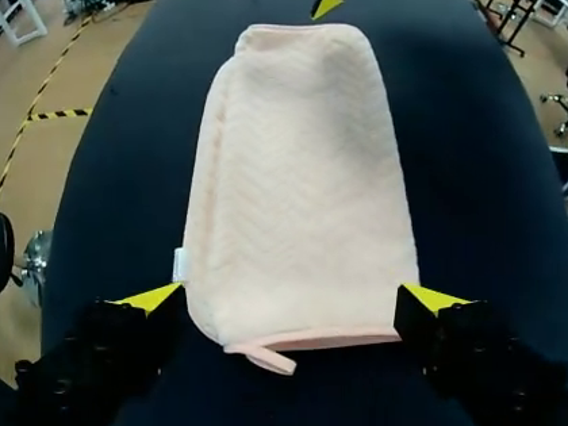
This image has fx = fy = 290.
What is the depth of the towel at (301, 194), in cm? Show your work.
Physical span ≈ 19.7 cm
Edges: (188, 213), (402, 178)
Span in pixels = √((402 - 188)² + (213 - 178)²) = 217 px
Depth = focal length × physical span / span in pixels = 290 × 19.7 / 217 = 26.3 cm
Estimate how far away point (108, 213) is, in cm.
25.3
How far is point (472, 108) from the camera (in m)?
0.328
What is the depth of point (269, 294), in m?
0.203
